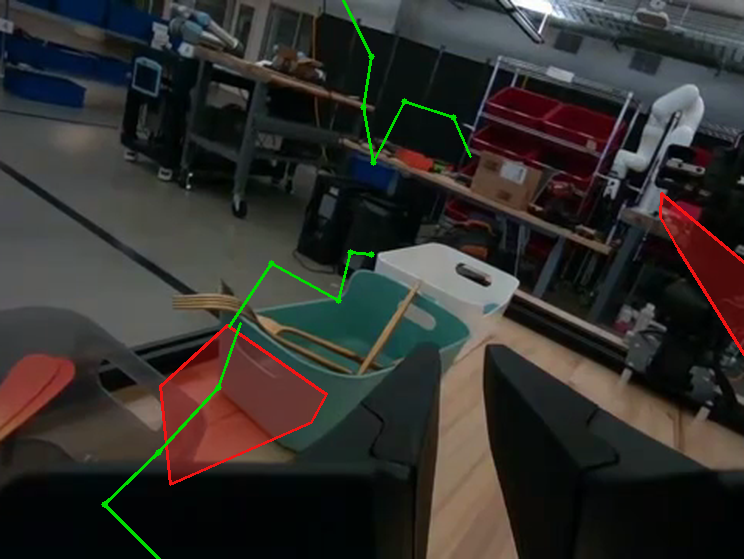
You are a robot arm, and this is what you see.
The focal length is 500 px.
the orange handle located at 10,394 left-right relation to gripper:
left
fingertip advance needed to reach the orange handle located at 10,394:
123 millimetres
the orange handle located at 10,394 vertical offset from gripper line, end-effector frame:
down: 85 millimetres
